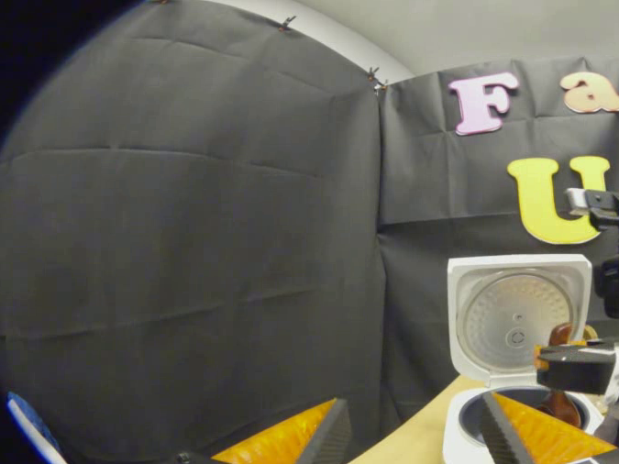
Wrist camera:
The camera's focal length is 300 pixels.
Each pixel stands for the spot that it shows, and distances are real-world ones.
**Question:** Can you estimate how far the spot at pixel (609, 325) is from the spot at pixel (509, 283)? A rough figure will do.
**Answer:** Approximately 618 millimetres.

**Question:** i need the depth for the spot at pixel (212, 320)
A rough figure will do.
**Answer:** Approximately 707 millimetres.

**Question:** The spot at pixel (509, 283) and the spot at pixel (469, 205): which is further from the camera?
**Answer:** The spot at pixel (469, 205).

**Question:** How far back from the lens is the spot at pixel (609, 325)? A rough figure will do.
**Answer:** Approximately 490 millimetres.

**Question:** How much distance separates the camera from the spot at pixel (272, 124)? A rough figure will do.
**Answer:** Approximately 926 millimetres.

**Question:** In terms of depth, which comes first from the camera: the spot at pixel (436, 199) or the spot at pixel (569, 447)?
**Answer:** The spot at pixel (569, 447).

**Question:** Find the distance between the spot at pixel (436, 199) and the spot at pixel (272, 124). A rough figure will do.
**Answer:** Approximately 679 millimetres.

